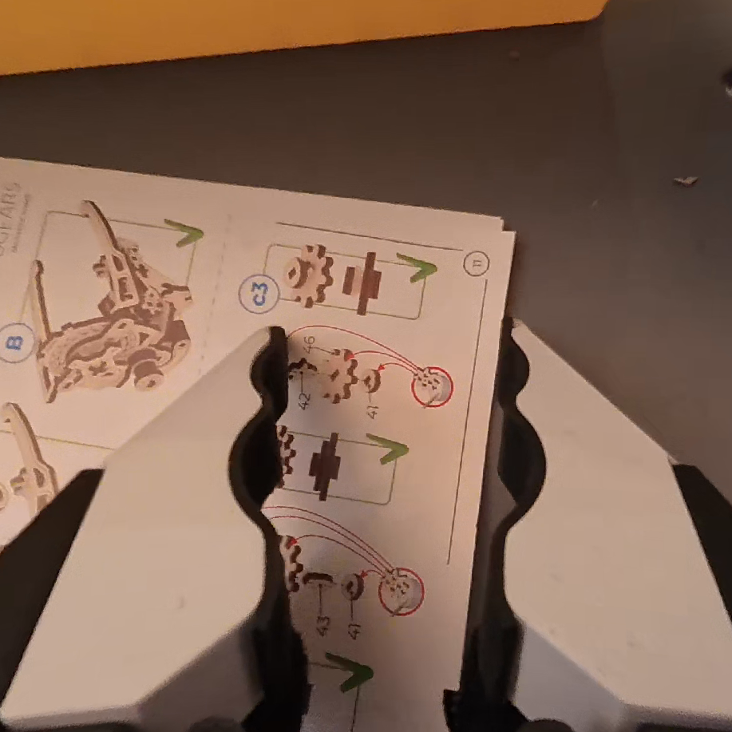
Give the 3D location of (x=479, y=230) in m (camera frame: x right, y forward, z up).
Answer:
(0.029, 0.161, 0.034)

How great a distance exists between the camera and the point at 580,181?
0.163m

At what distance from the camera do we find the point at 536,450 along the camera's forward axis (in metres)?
0.096

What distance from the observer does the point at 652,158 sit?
0.536 feet

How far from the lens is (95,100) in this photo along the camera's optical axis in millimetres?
174

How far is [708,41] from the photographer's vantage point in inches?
6.65

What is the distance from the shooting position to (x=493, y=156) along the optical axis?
0.544 feet

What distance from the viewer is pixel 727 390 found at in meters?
0.151

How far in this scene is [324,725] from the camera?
5.49 inches

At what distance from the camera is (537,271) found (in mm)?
160
